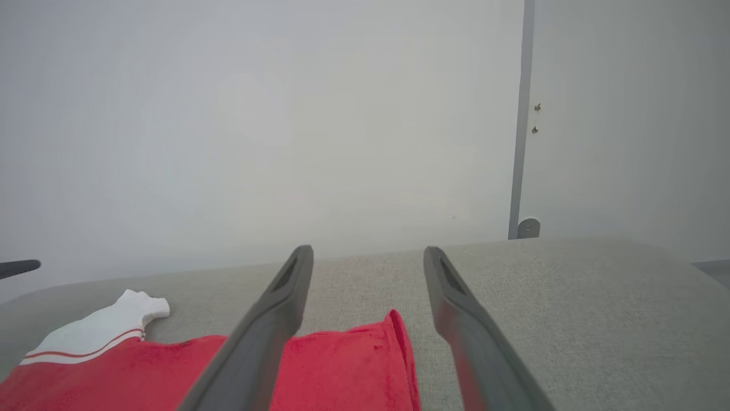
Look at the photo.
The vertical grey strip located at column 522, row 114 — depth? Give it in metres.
0.440 metres

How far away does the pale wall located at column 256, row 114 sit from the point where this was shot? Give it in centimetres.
46.3 centimetres

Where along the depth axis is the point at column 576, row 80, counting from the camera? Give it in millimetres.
417 millimetres

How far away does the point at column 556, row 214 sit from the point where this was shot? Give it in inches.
20.8 inches

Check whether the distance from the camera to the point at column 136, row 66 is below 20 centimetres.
No

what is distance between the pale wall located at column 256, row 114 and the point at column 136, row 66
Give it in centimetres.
19.7 centimetres

